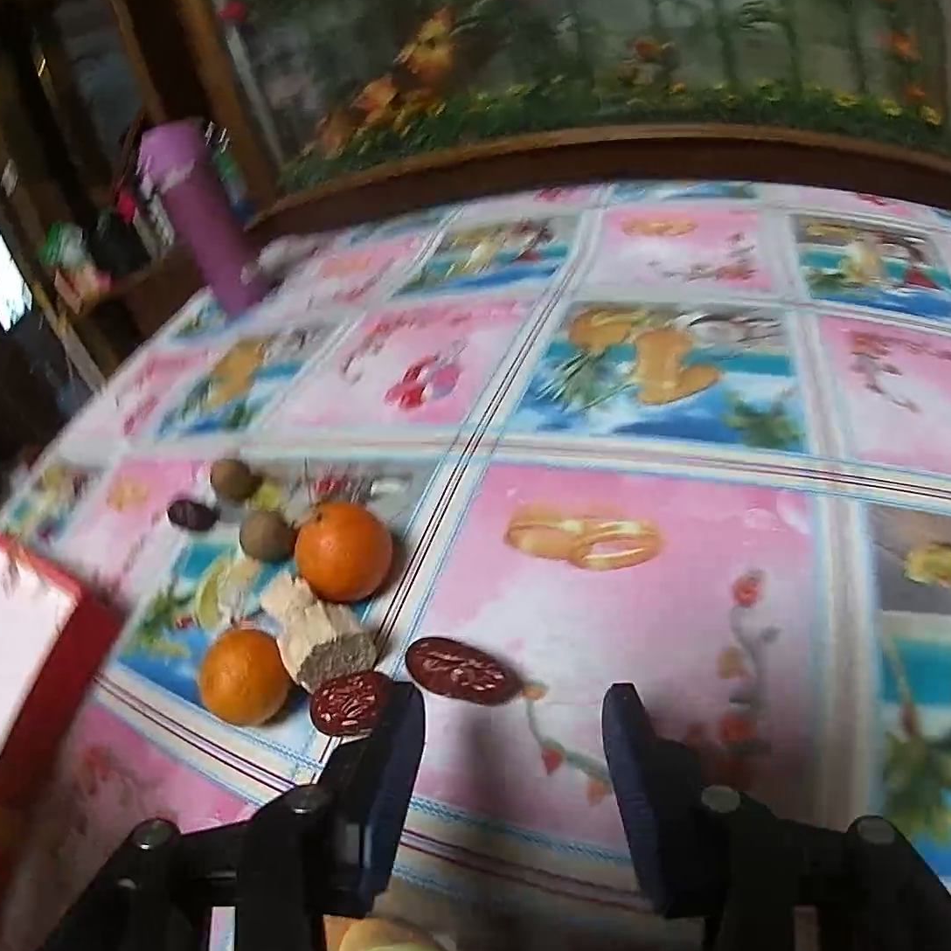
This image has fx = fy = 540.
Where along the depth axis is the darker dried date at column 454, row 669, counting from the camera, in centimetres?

It's roughly 14.6 centimetres from the lens.

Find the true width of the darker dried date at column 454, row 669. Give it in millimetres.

16 millimetres

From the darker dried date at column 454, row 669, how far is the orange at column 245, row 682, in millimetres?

Around 64 millimetres.

